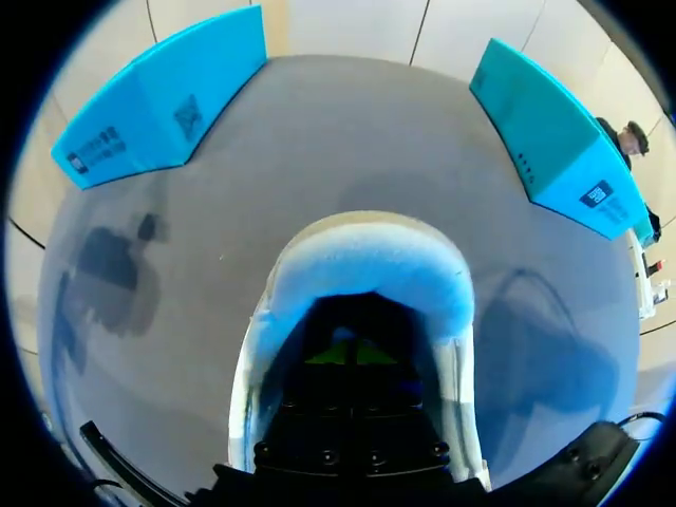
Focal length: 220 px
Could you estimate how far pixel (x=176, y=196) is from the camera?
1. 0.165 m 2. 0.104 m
1
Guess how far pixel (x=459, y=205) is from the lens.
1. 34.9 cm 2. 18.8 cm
2
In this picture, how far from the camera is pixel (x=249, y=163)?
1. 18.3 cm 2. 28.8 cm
1
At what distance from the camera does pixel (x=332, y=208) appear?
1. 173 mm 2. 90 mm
1
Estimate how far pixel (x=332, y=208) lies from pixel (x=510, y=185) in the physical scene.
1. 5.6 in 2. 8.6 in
2
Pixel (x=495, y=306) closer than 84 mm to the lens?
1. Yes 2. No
2
